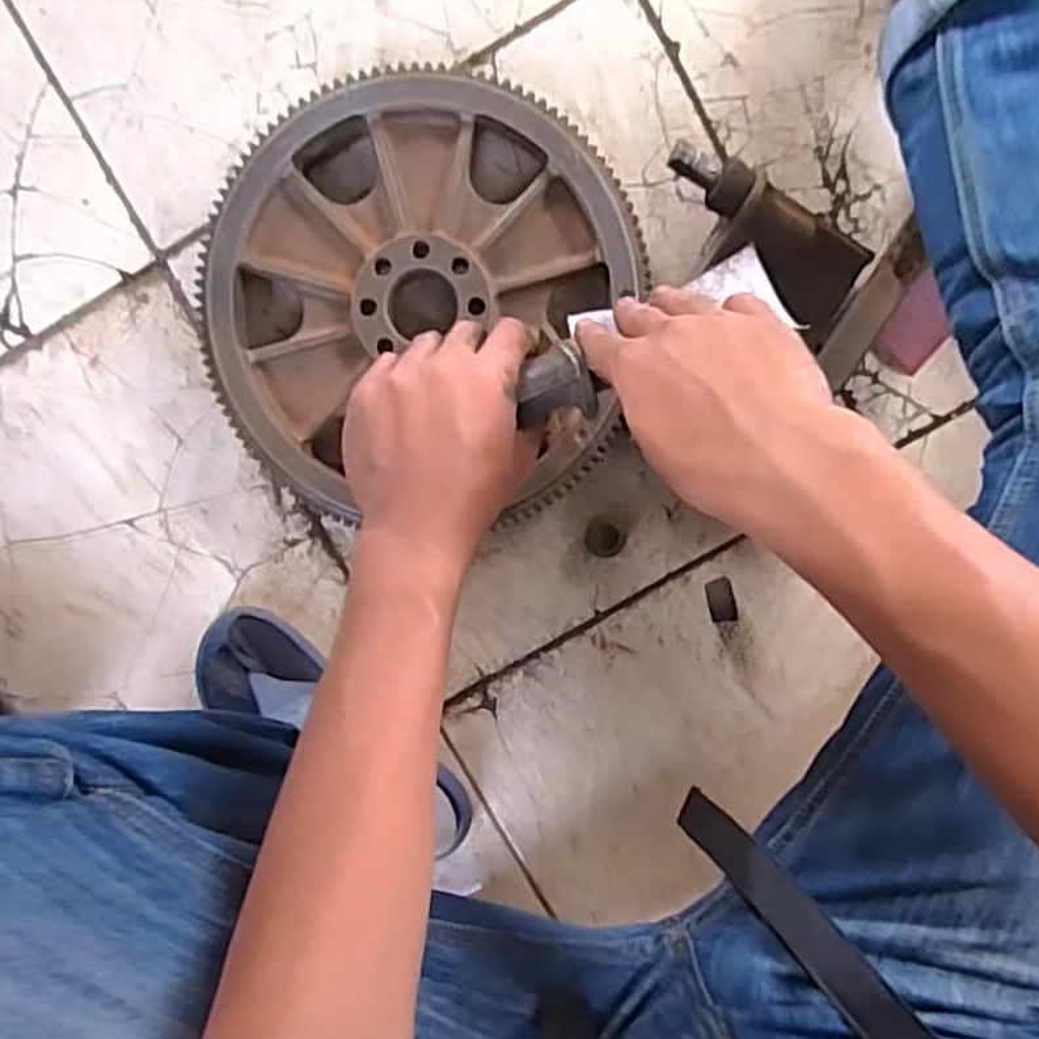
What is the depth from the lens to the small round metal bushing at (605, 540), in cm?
64.4
